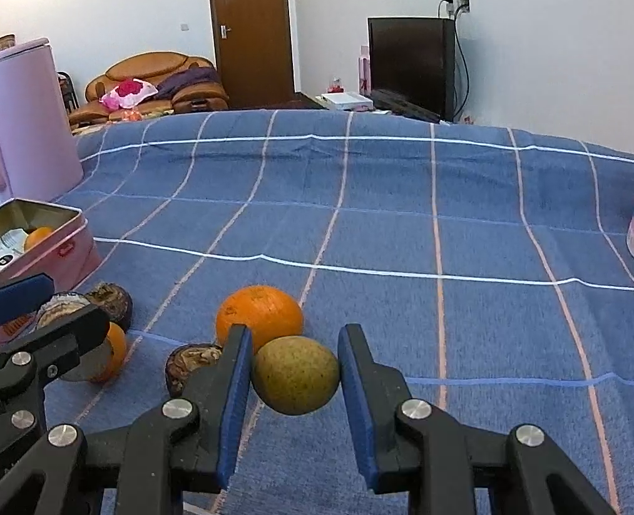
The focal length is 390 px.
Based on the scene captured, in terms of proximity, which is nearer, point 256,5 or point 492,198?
point 492,198

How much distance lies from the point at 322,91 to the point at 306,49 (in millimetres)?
613

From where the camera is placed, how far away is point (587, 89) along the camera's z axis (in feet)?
2.895

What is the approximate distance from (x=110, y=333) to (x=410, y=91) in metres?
1.796

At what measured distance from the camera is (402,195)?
353 millimetres

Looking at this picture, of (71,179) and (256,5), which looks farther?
(256,5)

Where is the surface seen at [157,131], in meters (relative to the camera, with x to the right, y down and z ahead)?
(-0.203, -0.160, 0.442)

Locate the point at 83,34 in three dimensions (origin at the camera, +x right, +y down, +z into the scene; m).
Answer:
(-2.495, -2.394, 3.060)

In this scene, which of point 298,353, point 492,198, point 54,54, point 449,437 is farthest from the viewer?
point 54,54

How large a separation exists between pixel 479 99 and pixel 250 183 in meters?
1.417

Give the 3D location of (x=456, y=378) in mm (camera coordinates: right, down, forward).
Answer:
(73, 63, 185)

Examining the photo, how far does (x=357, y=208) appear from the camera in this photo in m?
0.345

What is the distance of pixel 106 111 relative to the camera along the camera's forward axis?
112.01 inches

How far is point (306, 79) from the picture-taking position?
3.910 metres

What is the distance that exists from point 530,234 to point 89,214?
434 millimetres

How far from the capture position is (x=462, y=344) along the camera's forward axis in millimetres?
205

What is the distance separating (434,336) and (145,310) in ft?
0.601

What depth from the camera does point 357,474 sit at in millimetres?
146

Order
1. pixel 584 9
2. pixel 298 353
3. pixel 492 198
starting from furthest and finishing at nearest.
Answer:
pixel 584 9 → pixel 492 198 → pixel 298 353

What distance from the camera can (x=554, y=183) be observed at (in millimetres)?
322

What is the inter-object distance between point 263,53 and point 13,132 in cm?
411.0

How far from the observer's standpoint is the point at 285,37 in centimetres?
381.9

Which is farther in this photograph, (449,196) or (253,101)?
(253,101)
